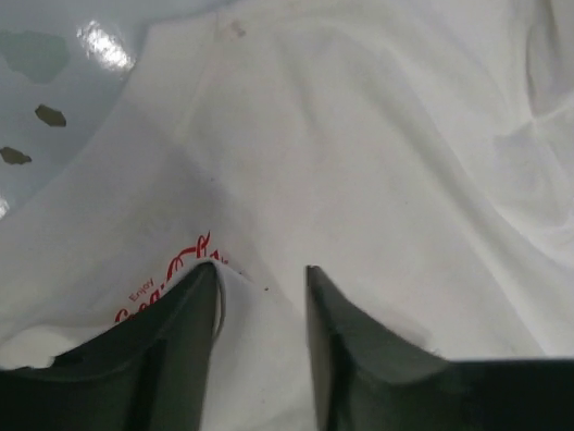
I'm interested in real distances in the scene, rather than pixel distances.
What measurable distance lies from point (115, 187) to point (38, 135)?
0.034 meters

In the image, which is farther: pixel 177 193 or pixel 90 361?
pixel 177 193

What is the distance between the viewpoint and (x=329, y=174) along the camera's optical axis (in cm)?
20.3

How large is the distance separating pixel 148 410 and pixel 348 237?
156mm

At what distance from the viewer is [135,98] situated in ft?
0.542

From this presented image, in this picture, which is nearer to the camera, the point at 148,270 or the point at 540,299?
the point at 148,270

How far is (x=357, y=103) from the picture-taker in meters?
0.199

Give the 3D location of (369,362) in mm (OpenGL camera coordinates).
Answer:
(13, -23, -68)

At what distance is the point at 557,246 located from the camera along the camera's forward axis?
10.70 inches

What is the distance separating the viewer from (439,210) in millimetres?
232

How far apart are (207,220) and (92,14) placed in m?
0.092

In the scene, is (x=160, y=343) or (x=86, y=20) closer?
(x=160, y=343)

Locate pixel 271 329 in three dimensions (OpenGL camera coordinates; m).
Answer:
(-0.008, -0.057, -0.214)

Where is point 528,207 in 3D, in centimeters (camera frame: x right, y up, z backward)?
(14.6, 0.5, -25.5)

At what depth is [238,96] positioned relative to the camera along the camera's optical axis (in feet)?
0.587

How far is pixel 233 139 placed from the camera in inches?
7.20

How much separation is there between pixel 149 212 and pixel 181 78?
0.187 feet

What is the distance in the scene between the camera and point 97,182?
168 mm

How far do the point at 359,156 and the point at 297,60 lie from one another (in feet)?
0.179

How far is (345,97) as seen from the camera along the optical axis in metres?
0.196

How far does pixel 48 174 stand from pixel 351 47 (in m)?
0.139

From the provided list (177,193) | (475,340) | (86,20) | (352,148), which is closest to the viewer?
(86,20)

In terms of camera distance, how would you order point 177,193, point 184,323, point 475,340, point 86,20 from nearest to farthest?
point 184,323
point 86,20
point 177,193
point 475,340
